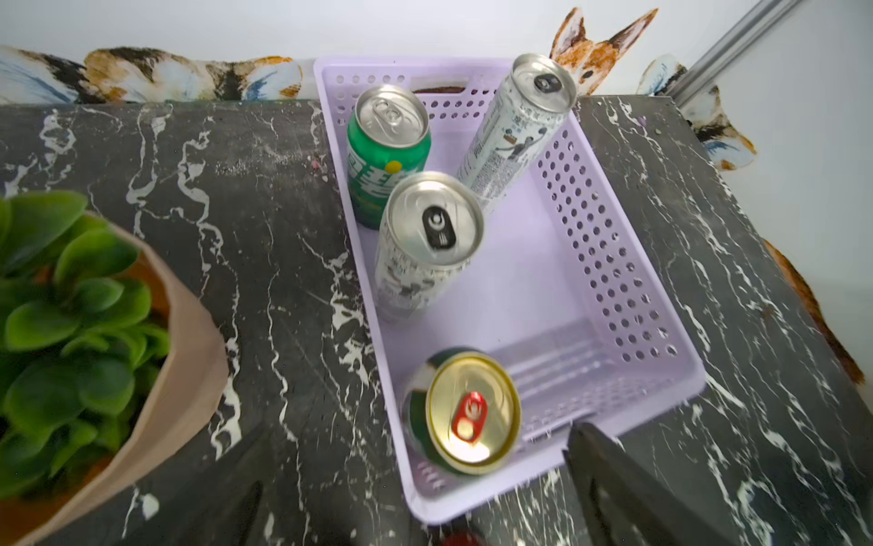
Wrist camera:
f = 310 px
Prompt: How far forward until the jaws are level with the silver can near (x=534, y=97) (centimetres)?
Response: 18.5

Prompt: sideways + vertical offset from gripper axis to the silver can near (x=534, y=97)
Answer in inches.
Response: right 3.1; up 3.6

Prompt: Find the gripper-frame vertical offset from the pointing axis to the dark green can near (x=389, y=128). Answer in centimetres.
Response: up 7.2

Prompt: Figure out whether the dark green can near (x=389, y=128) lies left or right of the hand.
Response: left

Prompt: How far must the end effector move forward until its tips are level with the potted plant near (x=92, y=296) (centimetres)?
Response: 3.4

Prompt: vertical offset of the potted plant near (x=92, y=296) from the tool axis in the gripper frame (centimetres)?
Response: up 2.7

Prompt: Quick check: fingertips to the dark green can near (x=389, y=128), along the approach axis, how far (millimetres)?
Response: 175

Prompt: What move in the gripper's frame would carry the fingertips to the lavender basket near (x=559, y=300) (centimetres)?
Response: right 14.5; down 9.4; forward 22.0

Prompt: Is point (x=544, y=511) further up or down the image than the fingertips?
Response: down

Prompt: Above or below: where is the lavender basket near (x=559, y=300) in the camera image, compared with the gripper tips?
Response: above

